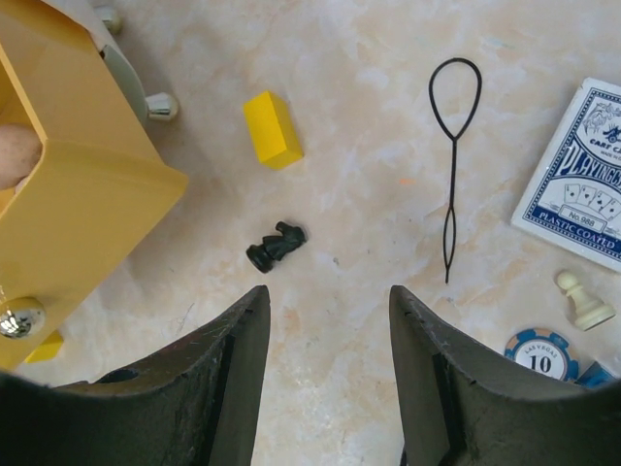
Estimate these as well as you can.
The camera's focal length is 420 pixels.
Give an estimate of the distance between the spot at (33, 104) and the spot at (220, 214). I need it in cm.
roughly 17.6cm

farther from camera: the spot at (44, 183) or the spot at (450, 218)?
The spot at (450, 218), it's more distant.

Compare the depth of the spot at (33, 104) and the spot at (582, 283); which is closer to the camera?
The spot at (33, 104) is nearer the lens.

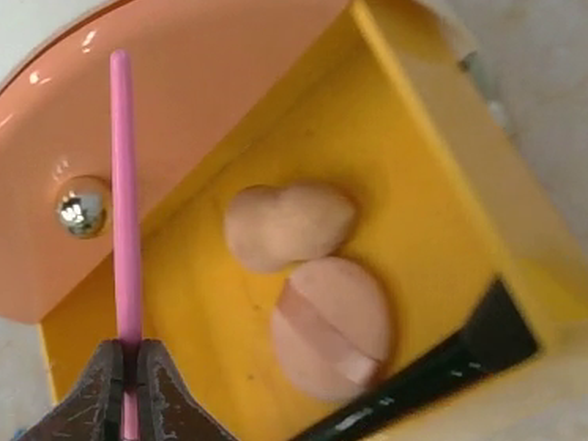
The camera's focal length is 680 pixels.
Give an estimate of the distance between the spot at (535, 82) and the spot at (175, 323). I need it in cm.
roughly 21.6cm

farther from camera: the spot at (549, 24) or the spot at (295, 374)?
The spot at (549, 24), it's more distant.

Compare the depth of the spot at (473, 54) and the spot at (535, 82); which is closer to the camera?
The spot at (473, 54) is nearer the lens.

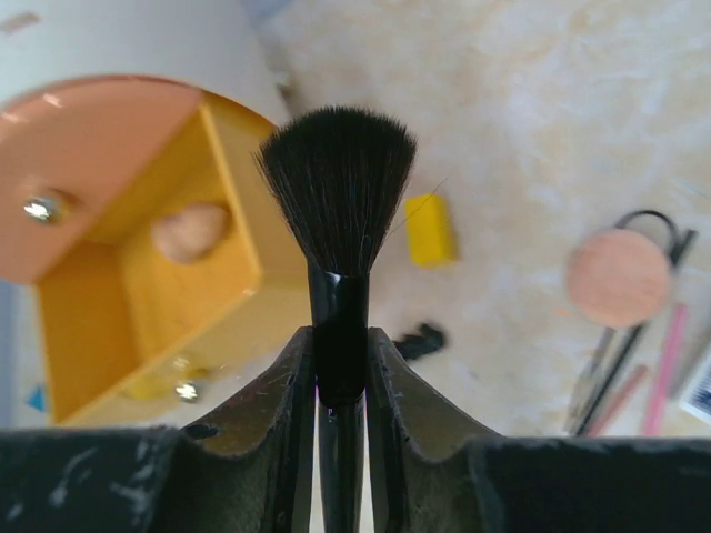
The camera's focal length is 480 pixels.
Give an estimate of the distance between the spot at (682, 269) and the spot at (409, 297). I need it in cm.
roughly 18.1cm

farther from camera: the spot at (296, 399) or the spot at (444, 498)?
The spot at (296, 399), it's more distant.

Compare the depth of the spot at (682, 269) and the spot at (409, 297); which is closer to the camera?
The spot at (682, 269) is nearer the lens.

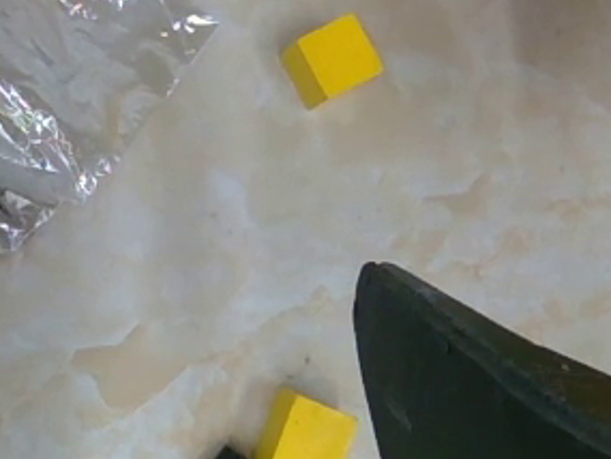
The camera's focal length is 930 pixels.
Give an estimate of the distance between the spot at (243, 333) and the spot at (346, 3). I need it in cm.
roughly 13.8cm

